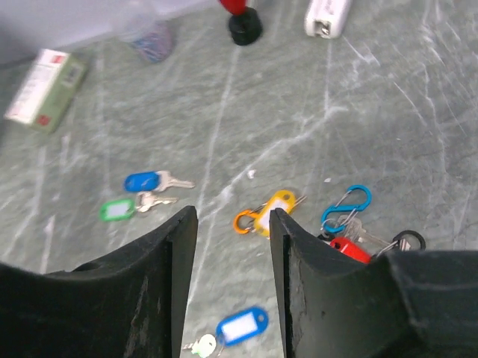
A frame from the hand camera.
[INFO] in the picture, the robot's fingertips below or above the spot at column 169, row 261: above
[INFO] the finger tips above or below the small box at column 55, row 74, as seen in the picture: below
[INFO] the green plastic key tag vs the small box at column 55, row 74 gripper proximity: the green plastic key tag
